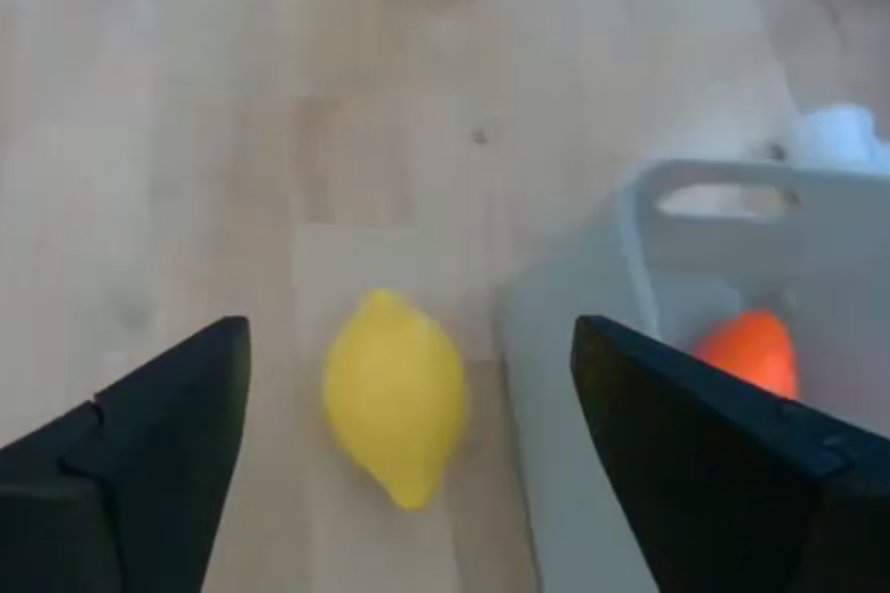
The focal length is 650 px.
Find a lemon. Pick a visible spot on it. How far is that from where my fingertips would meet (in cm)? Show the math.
Where the fingertips would meet: pixel (419, 351), depth: about 11.0 cm
Lemon: pixel (394, 397), depth: about 17.7 cm
Forward = object depth - fingertip depth = 17.7 - 11.0 = 6.7 cm
Right of the fingertips: about 0.0 cm
Down from the fingertips: about 2.4 cm
Total distance = sqrt(forward^2 + right^2 + down^2) = sqrt(6.7^2 + 0.0^2 + 2.4^2) = 7.1 cm
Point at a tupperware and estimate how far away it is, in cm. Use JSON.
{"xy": [836, 252], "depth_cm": 23.8}
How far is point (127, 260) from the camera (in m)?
0.203
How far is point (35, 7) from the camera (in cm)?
22.3
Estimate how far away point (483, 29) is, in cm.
28.8
